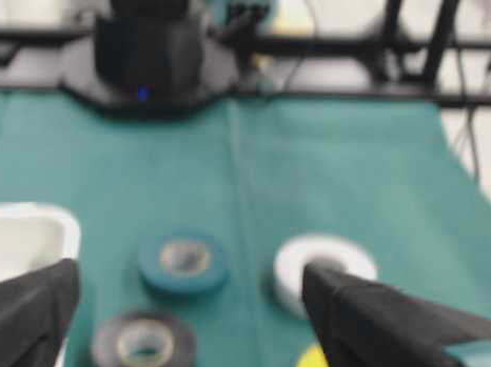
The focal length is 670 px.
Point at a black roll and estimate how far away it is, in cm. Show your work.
Position in the image: (104, 351)
Opposite edges: (91, 353), (195, 353)
Span in the image = 195 - 91 = 104 px
True span ≈ 7.0 cm
Depth = focal length × true span / span in the image = 670 × 7.0 / 104 = 45.1 cm
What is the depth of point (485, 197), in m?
0.647
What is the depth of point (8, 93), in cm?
78.3
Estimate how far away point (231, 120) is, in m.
0.750
